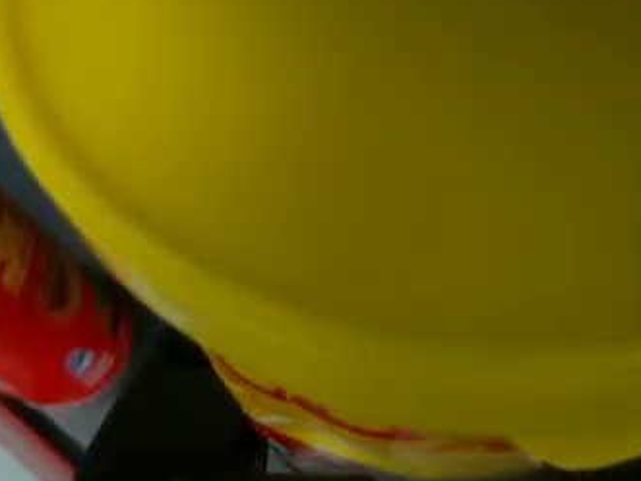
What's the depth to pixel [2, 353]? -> About 0.221 m
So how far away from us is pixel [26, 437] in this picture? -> About 0.308 m
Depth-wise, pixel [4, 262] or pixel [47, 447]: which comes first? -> Pixel [4, 262]
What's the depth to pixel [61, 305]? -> About 0.236 m
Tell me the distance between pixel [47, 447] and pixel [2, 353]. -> About 0.104 m
